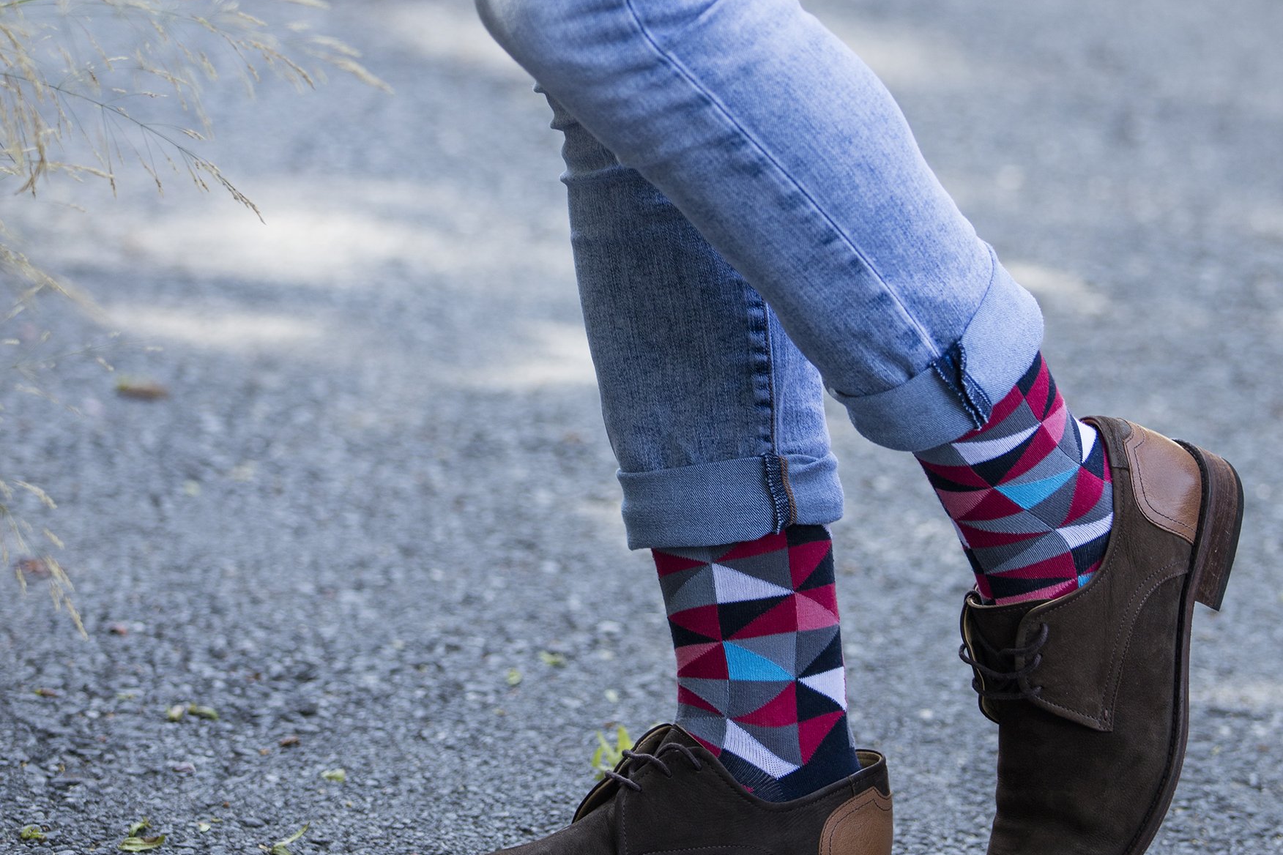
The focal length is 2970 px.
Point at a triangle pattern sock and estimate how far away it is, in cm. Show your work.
Pixel: (760, 657)
Edges: (734, 543), (795, 798)
Span in the image = √((795 − 734)² + (798 − 543)²) = 262 px
Actual span ≈ 14.7 cm
Depth = focal length × actual span ÷ span in the image = 2970 × 14.7 ÷ 262 = 166.6 cm
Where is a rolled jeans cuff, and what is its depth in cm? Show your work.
Pixel: (730, 499)
Edges: (622, 512), (841, 488)
Span in the image = √((841 − 622)² + (512 − 488)²) = 220 px
Actual span ≈ 12.2 cm
Depth = focal length × actual span ÷ span in the image = 2970 × 12.2 ÷ 220 = 164.7 cm
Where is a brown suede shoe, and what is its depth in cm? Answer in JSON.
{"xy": [1098, 695], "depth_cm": 162.7}
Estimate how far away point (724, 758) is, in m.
1.67
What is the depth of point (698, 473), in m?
1.64
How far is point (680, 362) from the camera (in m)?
1.64
